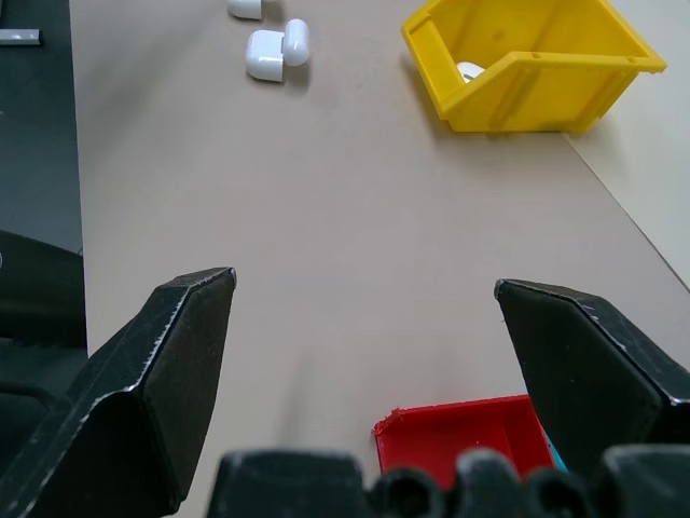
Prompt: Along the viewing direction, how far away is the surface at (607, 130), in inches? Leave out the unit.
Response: 14

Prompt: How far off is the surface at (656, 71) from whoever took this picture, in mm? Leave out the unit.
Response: 305

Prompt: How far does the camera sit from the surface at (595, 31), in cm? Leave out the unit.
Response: 34

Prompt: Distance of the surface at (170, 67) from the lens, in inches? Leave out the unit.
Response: 12

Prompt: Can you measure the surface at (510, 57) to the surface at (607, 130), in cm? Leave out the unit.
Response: 15

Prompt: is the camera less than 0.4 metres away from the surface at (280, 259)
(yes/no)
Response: yes

